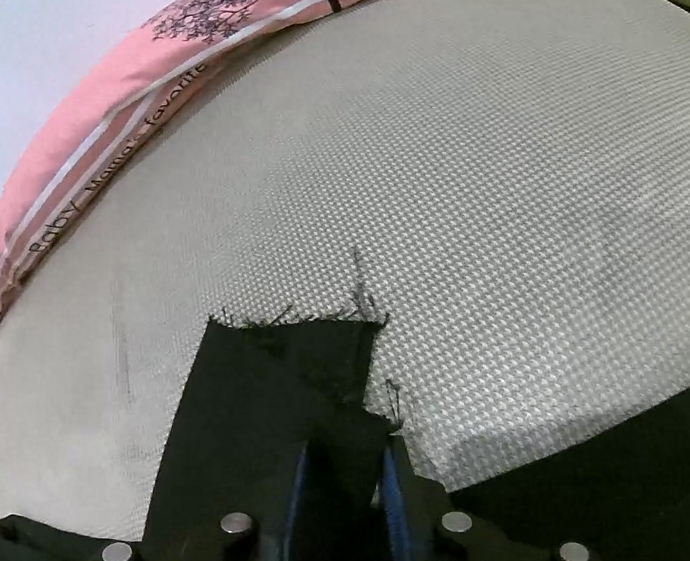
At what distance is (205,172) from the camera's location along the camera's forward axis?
276 millimetres

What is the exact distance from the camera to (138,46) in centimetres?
26.6

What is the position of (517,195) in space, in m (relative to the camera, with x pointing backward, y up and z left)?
(-0.164, 0.040, -0.077)

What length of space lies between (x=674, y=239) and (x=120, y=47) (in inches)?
17.06

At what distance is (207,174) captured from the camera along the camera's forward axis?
274mm

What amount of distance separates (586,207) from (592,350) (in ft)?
0.209

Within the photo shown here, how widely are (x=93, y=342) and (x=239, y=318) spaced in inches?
6.31

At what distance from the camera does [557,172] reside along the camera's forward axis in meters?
0.160

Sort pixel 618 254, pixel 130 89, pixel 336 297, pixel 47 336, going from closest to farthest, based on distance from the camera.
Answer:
pixel 618 254
pixel 336 297
pixel 130 89
pixel 47 336

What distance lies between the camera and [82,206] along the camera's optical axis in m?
0.330

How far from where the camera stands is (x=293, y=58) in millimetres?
295

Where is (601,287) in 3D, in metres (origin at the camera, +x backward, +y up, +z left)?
(-0.132, 0.001, -0.101)

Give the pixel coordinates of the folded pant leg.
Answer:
(243, 411)

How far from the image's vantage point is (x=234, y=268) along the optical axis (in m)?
0.221

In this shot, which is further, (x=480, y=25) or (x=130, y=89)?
(x=130, y=89)

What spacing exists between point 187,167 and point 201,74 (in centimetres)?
9.0

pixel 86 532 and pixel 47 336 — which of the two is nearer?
pixel 86 532

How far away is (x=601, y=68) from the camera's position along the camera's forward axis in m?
0.172
